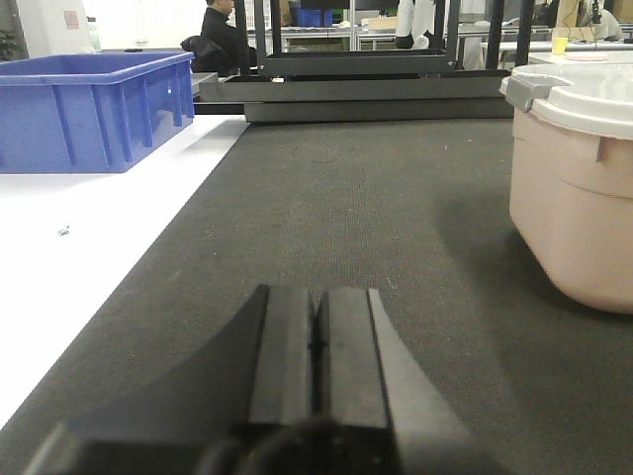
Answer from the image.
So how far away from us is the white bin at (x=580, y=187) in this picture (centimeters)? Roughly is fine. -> 33 centimeters.
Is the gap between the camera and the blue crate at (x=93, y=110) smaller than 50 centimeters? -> No.
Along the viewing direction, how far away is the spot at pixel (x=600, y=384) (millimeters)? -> 299 millimeters.
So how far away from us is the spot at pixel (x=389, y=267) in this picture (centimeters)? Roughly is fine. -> 44 centimeters.
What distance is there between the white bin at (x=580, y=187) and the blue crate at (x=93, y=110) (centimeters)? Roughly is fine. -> 68 centimeters.
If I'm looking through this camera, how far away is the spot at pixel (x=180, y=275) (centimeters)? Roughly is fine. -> 45 centimeters.
